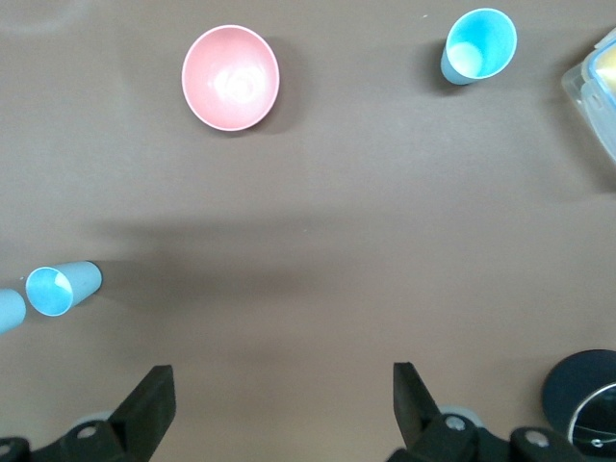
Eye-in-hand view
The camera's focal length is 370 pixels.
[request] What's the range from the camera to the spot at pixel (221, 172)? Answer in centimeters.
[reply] 56.9 cm
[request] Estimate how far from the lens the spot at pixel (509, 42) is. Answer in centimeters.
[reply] 42.7 cm
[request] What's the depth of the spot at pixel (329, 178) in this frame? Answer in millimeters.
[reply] 549 mm
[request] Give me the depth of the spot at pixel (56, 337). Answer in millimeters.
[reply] 660 mm
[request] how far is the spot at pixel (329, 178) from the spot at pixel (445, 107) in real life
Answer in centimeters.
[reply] 18.7 cm
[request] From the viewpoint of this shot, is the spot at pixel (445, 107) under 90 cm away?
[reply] yes
